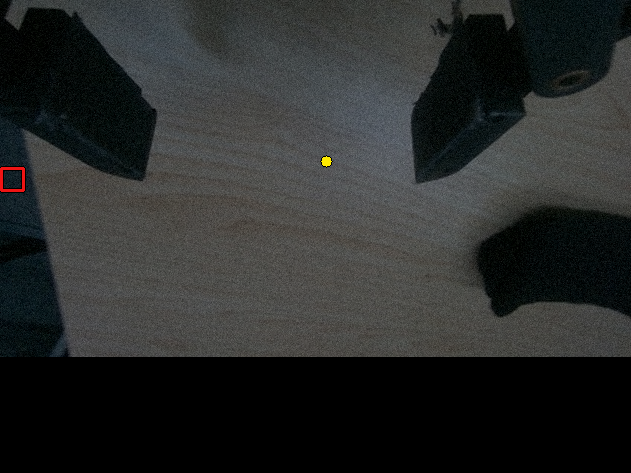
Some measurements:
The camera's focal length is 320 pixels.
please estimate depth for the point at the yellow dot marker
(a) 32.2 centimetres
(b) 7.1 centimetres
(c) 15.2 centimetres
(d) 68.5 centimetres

c

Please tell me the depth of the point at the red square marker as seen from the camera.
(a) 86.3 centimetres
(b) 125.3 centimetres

a

